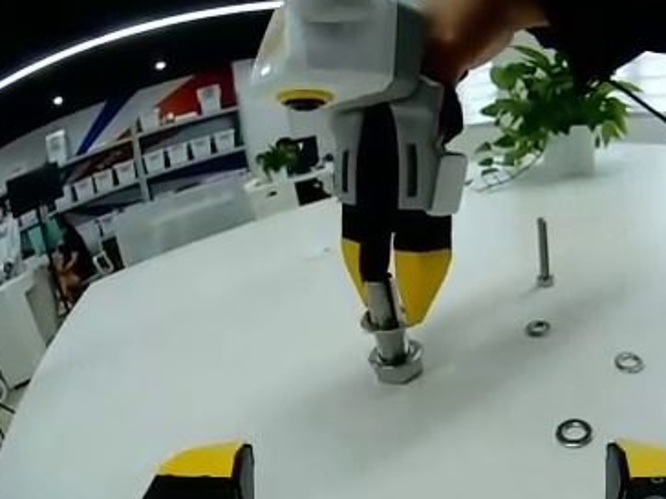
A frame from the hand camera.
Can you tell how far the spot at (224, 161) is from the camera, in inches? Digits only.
218.8
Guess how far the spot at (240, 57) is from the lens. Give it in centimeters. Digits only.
540.0
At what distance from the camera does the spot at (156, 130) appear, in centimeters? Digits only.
500.6
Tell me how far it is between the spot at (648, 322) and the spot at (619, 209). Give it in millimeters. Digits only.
359
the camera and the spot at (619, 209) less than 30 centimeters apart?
no
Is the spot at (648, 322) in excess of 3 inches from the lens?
yes
